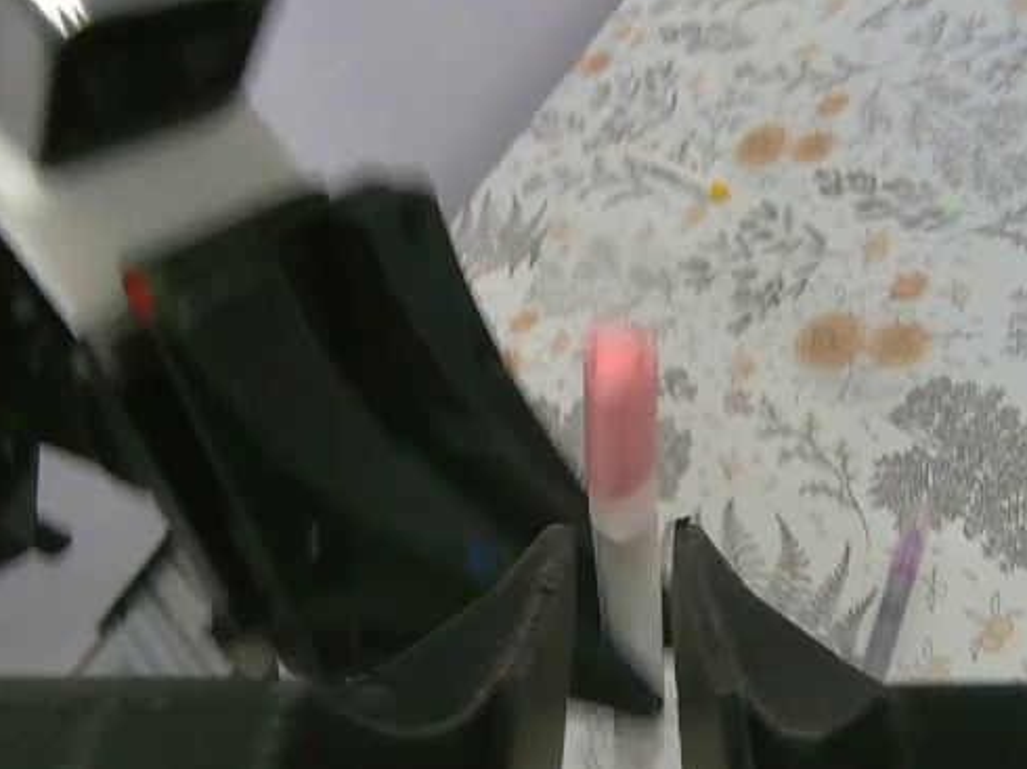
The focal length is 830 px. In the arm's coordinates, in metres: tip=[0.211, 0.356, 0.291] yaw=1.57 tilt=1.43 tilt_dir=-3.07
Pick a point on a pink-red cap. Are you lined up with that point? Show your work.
Pink-red cap: pixel (615, 407)
Where the gripper would land if it went straight down: (626, 546)
Error right in the picture ≈ 0.009 m
Error up in the picture ≈ 0.015 m
Picture right, in the arm's axes = (cos(yaw), sin(yaw)) = (cos(1.57), sin(1.57)) = (0.001, 1.000)
Picture up, in the arm's axes = (-sin(yaw), cos(yaw)) = (-1.000, 0.001)
Move = error right × picture right + error up × picture up = 0.009 × (0.001, 1.000) + 0.015 × (-1.000, 0.001) = (-0.015, 0.009) m
New position = tip + move = (0.211, 0.356) + (-0.015, 0.009) = (0.196, 0.365) m
Length of the move = √((-0.015)² + 0.009²) = 0.017 m
Lined up (within 0.02 m)? 0.017 < 0.02, so yes
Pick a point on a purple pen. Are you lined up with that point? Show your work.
Purple pen: pixel (904, 575)
Where the gripper would land if it went straight down: (626, 546)
Error right in the picture ≈ 0.009 m
Error up in the picture ≈ 0.089 m (as if seen from straight overhead; perspective puts the point's pixel below the landing spot)
Picture right, in the arm's axes = (cos(yaw), sin(yaw)) = (cos(1.57), sin(1.57)) = (0.001, 1.000)
Picture up, in the arm's axes = (-sin(yaw), cos(yaw)) = (-1.000, 0.001)
Move = error right × picture right + error up × picture up = 0.009 × (0.001, 1.000) + 0.089 × (-1.000, 0.001) = (-0.089, 0.009) m
New position = tip + move = (0.211, 0.356) + (-0.089, 0.009) = (0.122, 0.365) m
Length of the move = √((-0.089)² + 0.009²) = 0.089 m
Lined up (within 0.02 m)? 0.089 ≥ 0.02, so no
